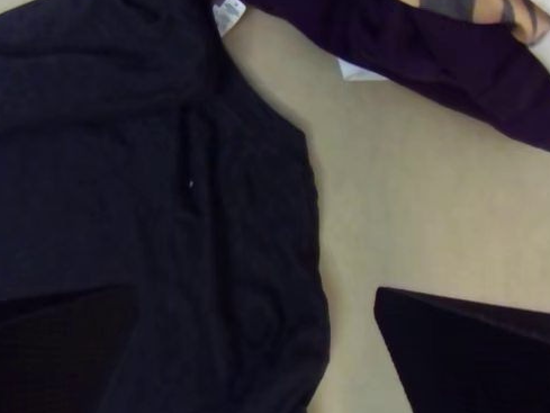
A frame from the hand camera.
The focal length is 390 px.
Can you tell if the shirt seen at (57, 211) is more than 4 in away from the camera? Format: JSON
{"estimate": true}

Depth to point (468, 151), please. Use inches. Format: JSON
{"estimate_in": 11.0}

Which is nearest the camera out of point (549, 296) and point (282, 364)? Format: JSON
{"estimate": "point (282, 364)"}

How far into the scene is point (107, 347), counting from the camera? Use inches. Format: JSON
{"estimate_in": 3.3}

